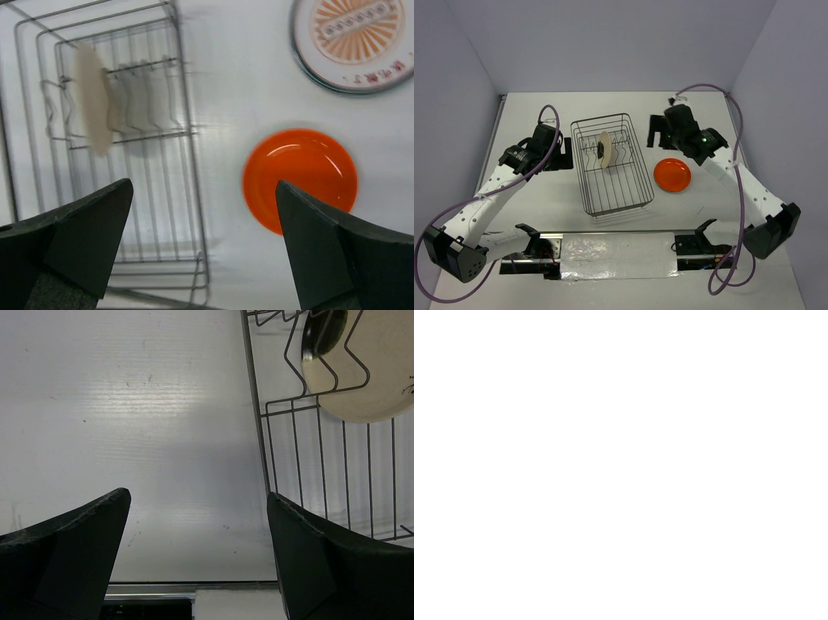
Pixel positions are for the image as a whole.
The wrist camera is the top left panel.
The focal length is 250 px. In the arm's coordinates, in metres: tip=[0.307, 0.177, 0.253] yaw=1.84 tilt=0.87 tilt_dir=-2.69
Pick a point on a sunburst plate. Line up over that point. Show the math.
Sunburst plate: at (353, 42)
Going straight down, the gripper lands at: (241, 163)
Error right in the picture ~ 0.145 m
Error up in the picture ~ 0.159 m
Picture right, in the arm's axes = (cos(yaw), sin(yaw)) = (cos(1.84), sin(1.84)) = (-0.266, 0.964)
Picture up, in the arm's axes = (-sin(yaw), cos(yaw)) = (-0.964, -0.266)
Move = error right * picture right + error up * picture up = 0.145 * (-0.266, 0.964) + 0.159 * (-0.964, -0.266) = (-0.192, 0.097) m
Goal = tip + move = (0.307, 0.177) + (-0.192, 0.097) = (0.115, 0.274) m
Distance to move = sqrt((-0.192)**2 + 0.097**2) = 0.215 m
Already lined up (within 0.02 m)? 0.215 >= 0.02, so no
